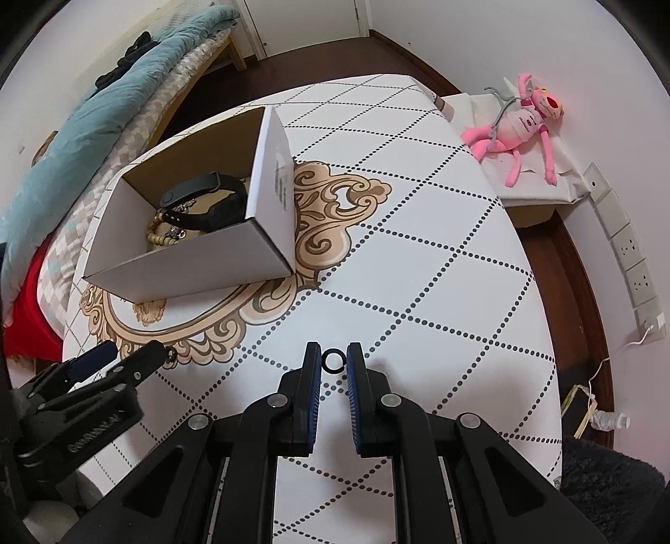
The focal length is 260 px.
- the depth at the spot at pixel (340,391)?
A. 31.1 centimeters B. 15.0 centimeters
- B
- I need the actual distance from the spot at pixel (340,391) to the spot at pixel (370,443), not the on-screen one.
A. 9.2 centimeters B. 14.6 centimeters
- A
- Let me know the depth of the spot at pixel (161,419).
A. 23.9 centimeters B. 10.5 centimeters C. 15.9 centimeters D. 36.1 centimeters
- C
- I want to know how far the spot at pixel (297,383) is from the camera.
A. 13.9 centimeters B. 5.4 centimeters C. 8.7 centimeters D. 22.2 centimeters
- C
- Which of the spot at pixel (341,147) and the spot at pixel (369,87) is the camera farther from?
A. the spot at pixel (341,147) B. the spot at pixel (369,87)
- B
